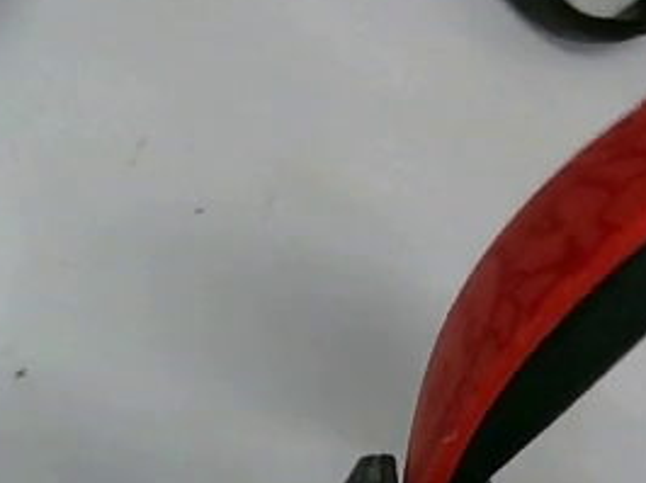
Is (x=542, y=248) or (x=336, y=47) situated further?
(x=336, y=47)

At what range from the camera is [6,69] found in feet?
1.394

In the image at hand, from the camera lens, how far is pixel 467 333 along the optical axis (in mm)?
113

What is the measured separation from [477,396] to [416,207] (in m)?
0.405

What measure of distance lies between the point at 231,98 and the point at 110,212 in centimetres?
7.9

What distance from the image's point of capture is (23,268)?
0.421m

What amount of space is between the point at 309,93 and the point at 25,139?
134mm

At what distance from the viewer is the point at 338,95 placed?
49.2cm

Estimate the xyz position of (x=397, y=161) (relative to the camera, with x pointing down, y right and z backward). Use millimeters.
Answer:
(-40, 39, -504)

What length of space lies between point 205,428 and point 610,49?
32.9 cm

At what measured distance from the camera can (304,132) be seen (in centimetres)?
48.2

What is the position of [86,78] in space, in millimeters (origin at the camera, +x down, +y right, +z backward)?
(-67, -99, -439)

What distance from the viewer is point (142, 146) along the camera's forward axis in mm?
446

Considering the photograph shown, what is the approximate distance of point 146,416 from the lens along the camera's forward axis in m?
0.437

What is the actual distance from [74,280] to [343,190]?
0.138 m

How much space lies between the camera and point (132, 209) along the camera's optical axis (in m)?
0.442

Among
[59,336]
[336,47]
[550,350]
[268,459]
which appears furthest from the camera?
[336,47]

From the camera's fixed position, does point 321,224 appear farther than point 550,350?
Yes

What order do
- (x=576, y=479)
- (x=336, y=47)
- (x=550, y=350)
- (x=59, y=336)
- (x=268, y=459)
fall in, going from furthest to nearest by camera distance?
1. (x=576, y=479)
2. (x=336, y=47)
3. (x=268, y=459)
4. (x=59, y=336)
5. (x=550, y=350)

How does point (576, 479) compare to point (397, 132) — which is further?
point (576, 479)

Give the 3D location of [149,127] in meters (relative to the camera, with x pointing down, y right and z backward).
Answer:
(-0.049, -0.075, -0.449)

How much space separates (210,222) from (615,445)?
283mm

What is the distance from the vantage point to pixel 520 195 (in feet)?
1.765
